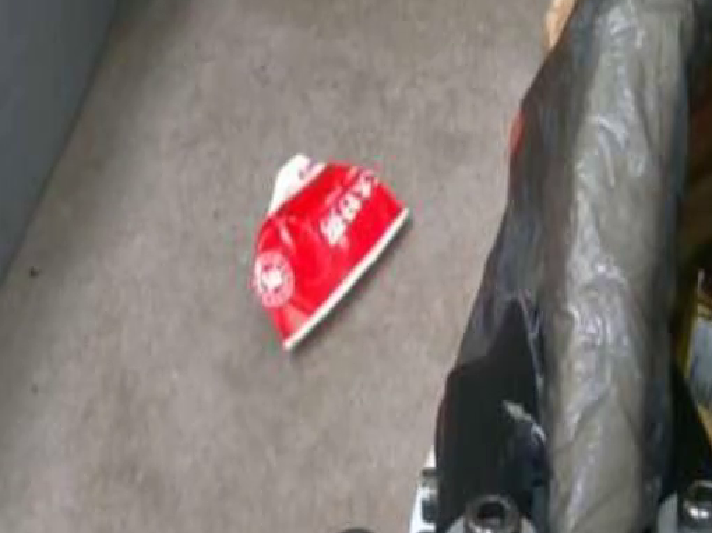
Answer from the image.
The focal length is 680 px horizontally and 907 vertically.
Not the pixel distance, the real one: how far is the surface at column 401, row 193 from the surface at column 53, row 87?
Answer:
16.4 in
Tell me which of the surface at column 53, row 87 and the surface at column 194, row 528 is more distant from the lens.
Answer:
the surface at column 53, row 87
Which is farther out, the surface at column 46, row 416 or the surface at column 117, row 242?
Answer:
the surface at column 117, row 242
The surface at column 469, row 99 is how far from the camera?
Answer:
32.1 in
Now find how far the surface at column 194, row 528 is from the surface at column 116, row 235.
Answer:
12.1 in
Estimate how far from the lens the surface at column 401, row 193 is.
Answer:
29.6 in
